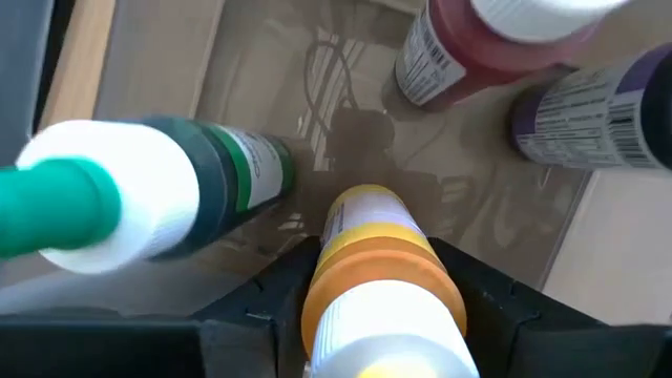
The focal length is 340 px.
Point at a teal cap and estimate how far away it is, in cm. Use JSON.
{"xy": [59, 194], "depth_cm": 4.8}
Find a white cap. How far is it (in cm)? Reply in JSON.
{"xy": [532, 21], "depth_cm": 5.7}
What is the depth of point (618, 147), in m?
0.09
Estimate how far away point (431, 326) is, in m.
0.06
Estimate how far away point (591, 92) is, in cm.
9.9
